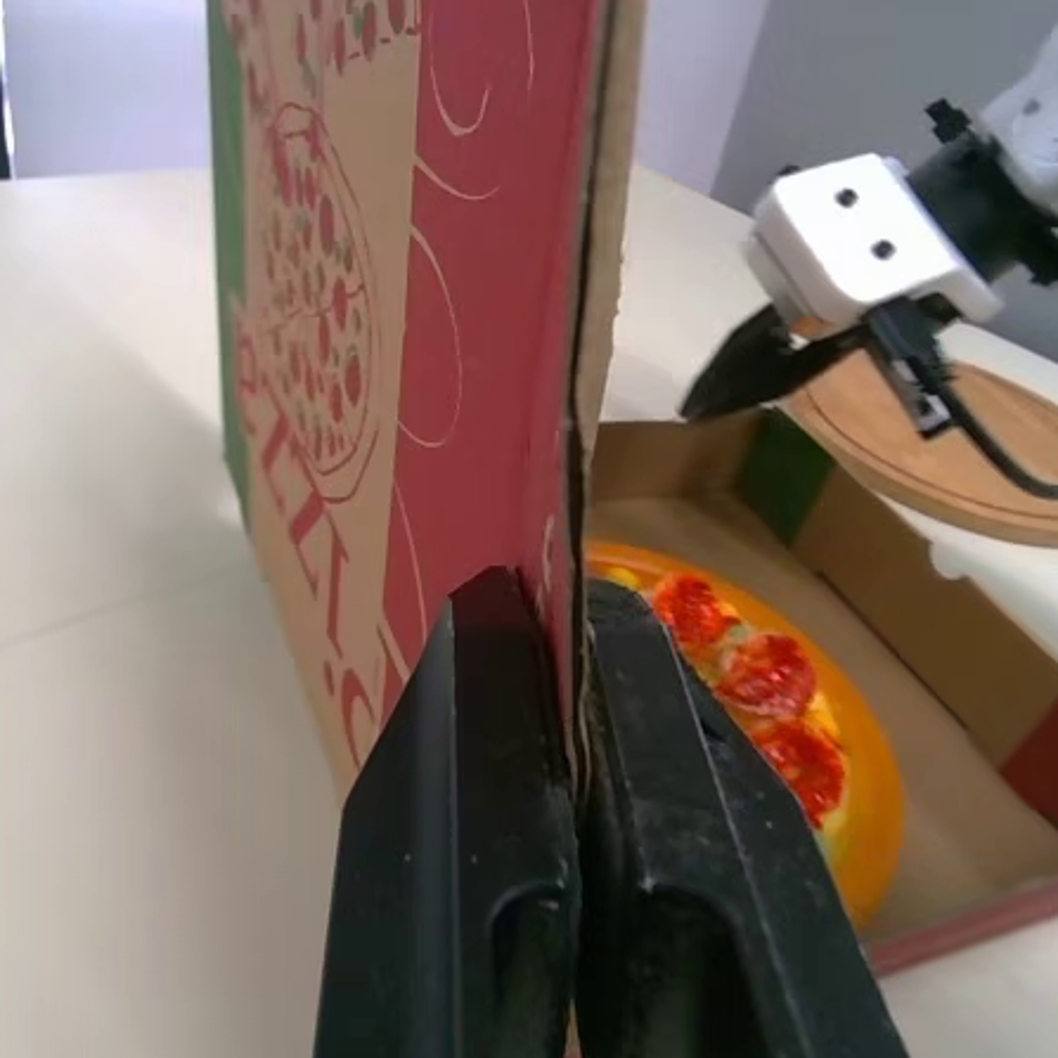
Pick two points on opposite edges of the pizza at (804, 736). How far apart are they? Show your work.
Real size ≈ 11.6 cm
Endpoints: (667, 558), (896, 856)
Size in pixels = sqrt((896 - 667)^2 + (856 - 558)^2) = 376 px
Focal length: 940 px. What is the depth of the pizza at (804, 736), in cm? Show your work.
Distance from the camera = focal length * real size / size in pixels = 940 * 11.6 / 376 = 29.0 cm
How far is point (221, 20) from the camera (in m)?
0.222
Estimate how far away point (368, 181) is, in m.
0.142
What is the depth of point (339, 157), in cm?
15.3
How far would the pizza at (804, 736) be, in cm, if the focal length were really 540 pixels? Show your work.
Distance from the camera = focal length * real size / size in pixels = 540 * 11.6 / 376 = 16.7 cm
